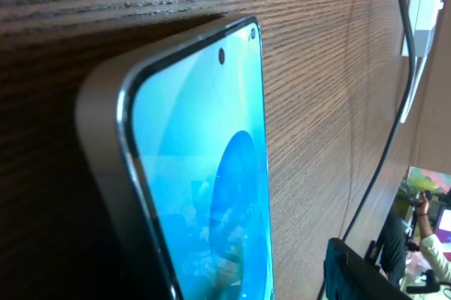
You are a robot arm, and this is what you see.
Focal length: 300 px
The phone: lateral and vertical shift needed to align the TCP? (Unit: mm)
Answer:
15 mm to the left, 51 mm up
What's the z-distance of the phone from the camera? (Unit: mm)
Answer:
~56 mm
